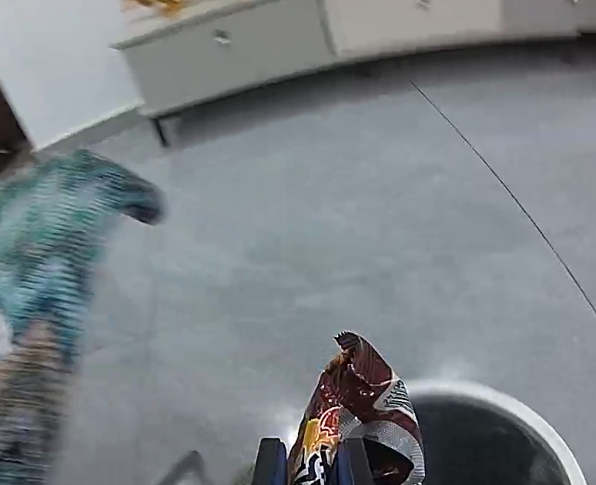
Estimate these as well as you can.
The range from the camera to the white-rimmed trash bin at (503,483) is 37.1 centimeters.
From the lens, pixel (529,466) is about 32.8 centimeters away.
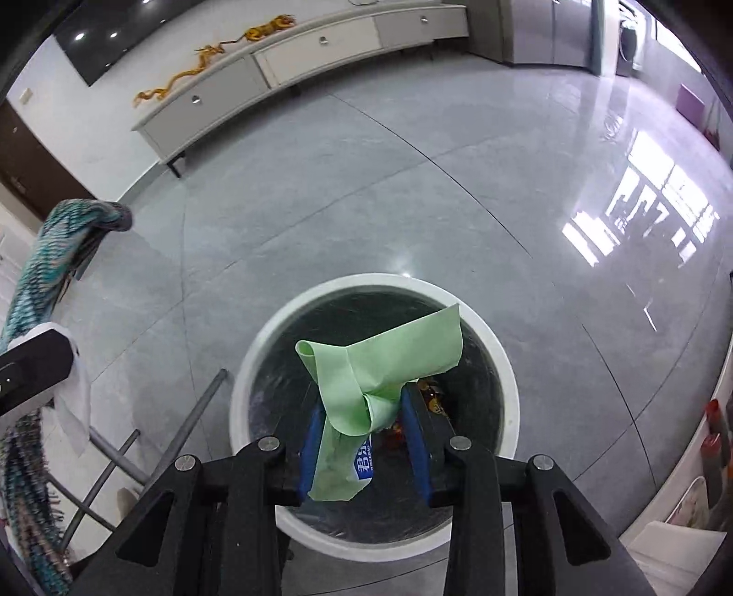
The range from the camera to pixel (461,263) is 53.7 centimeters.
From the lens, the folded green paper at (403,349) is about 11.3 centimeters away.
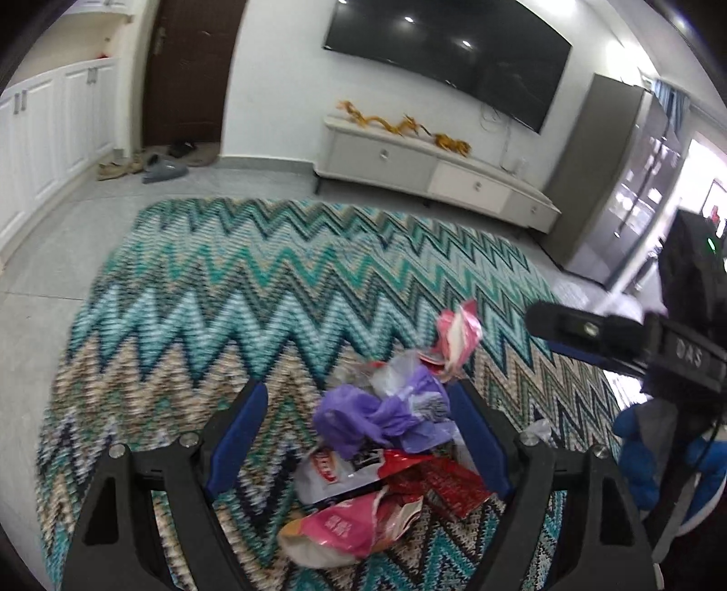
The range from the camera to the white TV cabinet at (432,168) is 141.9 centimeters.
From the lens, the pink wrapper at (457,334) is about 18.3 centimeters away.
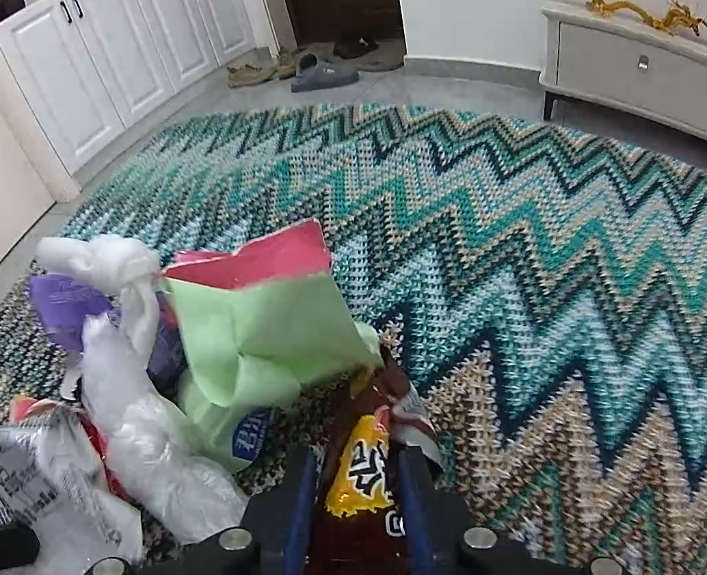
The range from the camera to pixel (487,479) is 13.4 centimeters.
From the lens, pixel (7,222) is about 141.0 centimeters away.
